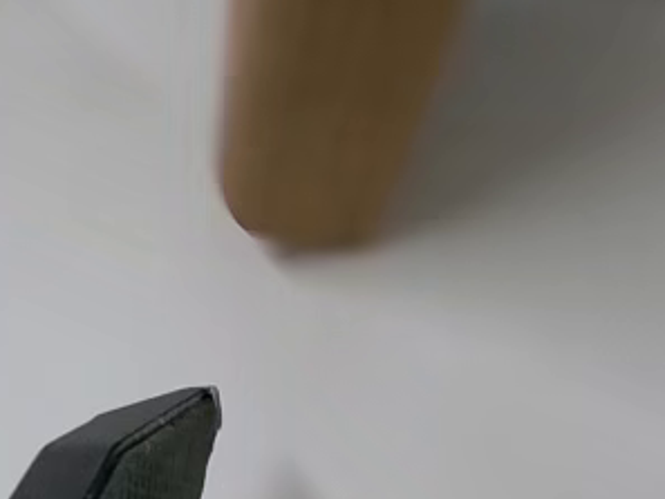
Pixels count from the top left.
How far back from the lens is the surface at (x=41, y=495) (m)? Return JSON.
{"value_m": 0.071}
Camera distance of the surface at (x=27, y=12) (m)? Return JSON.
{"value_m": 0.209}
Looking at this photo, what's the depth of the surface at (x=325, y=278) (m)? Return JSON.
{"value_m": 0.142}
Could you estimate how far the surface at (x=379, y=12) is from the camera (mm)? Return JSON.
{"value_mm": 119}
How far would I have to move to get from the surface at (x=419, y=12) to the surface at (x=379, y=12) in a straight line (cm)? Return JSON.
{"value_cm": 0.6}
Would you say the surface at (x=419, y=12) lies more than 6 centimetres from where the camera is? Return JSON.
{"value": true}
